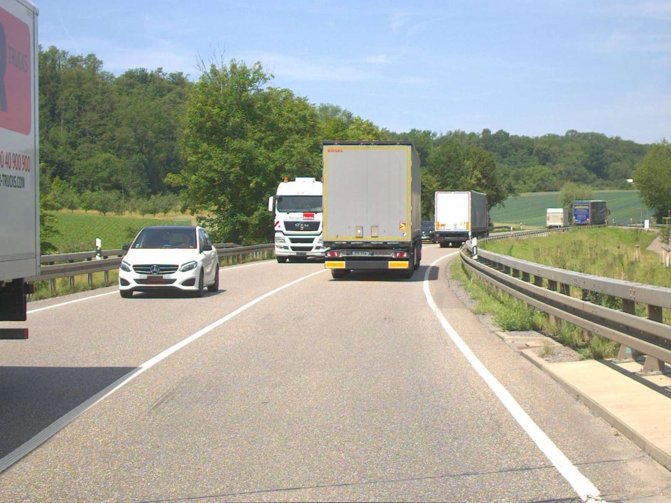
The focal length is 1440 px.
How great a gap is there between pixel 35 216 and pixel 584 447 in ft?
17.8

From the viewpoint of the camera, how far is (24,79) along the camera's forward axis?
12408 mm

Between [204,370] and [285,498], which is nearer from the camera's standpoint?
[285,498]

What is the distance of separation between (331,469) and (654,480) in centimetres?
205

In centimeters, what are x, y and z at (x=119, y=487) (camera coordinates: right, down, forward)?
(-130, 141, 865)

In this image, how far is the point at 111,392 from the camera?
1315cm

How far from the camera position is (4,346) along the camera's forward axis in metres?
12.2

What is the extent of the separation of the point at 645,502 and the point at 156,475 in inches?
119

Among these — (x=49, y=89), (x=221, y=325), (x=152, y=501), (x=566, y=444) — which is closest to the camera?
(x=152, y=501)

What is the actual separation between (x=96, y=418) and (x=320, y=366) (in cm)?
463

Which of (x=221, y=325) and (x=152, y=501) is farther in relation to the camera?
(x=221, y=325)

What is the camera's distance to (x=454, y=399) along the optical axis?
1289 cm

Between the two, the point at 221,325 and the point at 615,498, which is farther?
the point at 221,325

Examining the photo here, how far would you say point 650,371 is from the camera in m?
14.3

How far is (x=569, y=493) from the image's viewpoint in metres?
8.55

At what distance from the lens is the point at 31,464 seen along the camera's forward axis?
945 cm

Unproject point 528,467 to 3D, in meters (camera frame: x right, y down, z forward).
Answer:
(1.26, 1.41, 9.41)

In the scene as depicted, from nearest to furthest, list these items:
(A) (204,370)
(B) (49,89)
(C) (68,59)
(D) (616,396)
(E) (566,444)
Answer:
(E) (566,444), (D) (616,396), (B) (49,89), (C) (68,59), (A) (204,370)

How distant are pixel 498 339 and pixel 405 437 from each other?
32.1ft

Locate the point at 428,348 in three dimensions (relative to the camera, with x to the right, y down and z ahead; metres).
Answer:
(1.19, 1.24, 18.42)

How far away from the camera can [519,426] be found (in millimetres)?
11228

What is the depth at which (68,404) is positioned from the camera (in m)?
12.4

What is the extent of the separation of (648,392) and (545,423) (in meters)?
1.47
